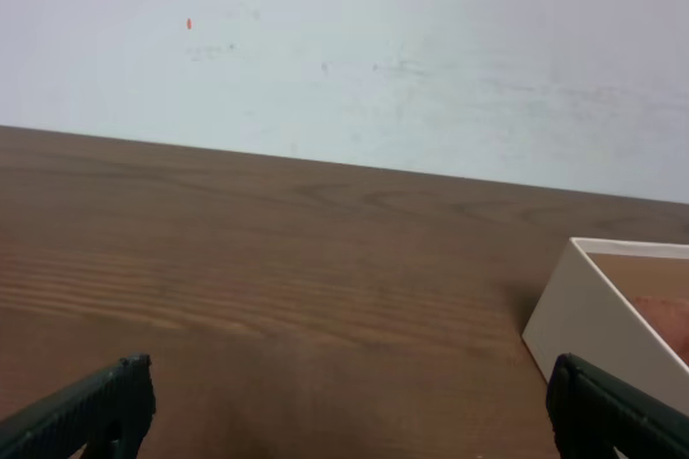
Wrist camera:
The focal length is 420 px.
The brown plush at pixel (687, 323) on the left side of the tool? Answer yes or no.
No.

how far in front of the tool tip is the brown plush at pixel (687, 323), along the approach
13.1 centimetres.

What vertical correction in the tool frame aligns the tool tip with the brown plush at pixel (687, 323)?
Down 9.0 centimetres.

